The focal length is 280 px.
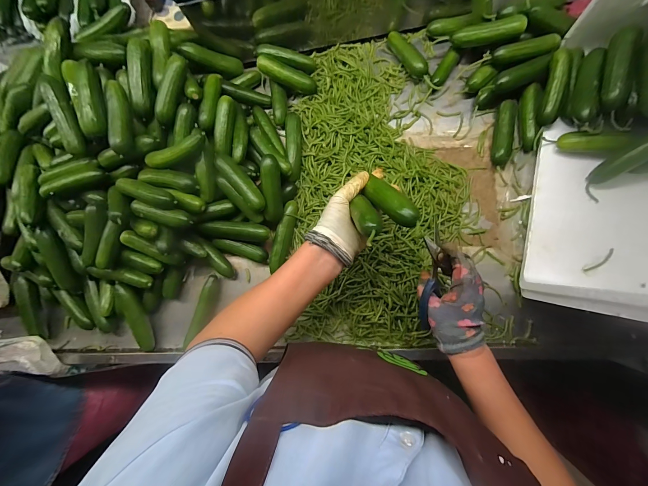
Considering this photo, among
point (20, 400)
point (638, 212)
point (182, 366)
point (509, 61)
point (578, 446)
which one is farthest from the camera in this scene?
point (578, 446)

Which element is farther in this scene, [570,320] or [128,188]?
[570,320]

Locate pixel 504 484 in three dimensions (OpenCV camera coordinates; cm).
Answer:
(13.6, 18.2, 21.1)

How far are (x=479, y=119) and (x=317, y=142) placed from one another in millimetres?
297

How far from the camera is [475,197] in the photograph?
49.8 centimetres

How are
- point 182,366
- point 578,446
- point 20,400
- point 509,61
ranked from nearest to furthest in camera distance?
point 182,366
point 509,61
point 20,400
point 578,446

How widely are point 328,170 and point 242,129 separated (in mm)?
170

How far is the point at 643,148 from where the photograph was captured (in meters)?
0.388

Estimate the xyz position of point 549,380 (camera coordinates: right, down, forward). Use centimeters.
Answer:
(80.9, 49.2, 100.6)

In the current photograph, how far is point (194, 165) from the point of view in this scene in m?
0.470

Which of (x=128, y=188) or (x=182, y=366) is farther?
(x=128, y=188)

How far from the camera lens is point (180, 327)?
1.833 ft

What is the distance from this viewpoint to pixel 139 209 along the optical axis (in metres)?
0.455

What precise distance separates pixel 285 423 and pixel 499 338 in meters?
0.411

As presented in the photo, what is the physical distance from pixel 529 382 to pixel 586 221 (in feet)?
2.933

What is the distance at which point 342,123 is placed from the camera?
508 millimetres

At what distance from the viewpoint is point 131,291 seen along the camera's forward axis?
1.690ft

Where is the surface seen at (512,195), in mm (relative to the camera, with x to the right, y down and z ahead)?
(331, -83, 491)

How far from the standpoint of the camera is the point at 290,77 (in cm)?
49.9

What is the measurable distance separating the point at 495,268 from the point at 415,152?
9.94 inches

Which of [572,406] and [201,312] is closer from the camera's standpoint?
[201,312]

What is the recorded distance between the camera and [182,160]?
457mm

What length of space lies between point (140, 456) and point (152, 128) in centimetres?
48.4
